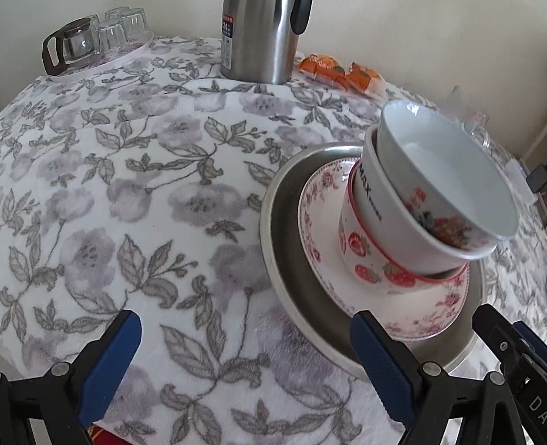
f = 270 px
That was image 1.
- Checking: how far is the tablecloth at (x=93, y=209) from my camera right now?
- The depth is 23.7 cm.
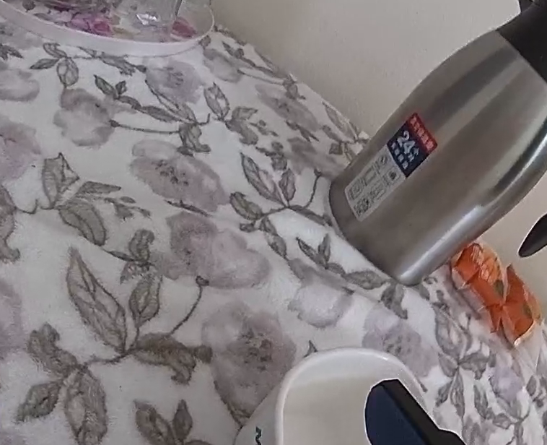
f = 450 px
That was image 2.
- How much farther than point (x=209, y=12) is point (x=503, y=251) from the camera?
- by 9.5 cm
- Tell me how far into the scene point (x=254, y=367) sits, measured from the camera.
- Depth: 24.9 cm.
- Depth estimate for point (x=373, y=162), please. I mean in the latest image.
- Approximately 35.7 cm.
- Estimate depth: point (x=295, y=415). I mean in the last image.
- Somewhere near 23.9 cm.
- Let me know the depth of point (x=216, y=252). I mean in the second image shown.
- Roughly 27.1 cm from the viewpoint.
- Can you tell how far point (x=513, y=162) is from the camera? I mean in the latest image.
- Estimated at 29.8 cm.
